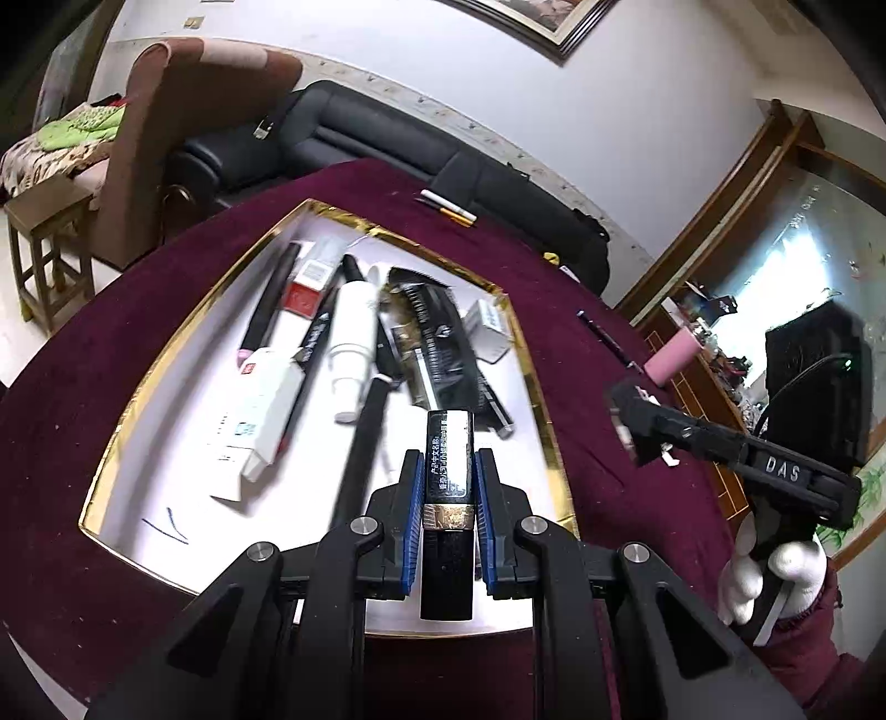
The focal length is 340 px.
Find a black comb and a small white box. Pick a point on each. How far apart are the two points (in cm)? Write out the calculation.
Black comb: at (438, 327), depth ≈ 22.7 cm
Small white box: at (490, 327), depth ≈ 28.0 cm
Gap in the image plane ≈ 4.4 cm
Depth gap = 28.0 − 22.7 = 5.3 cm
Total distance = √(gap in the image plane² + depth gap²) = √(4.4² + 5.3²) = 6.9 cm
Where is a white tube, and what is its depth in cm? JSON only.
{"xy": [352, 327], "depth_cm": 19.6}
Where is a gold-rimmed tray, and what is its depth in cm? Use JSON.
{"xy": [310, 210], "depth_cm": 25.6}
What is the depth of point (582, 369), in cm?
42.7
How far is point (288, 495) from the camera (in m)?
0.133
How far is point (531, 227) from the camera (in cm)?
144.0
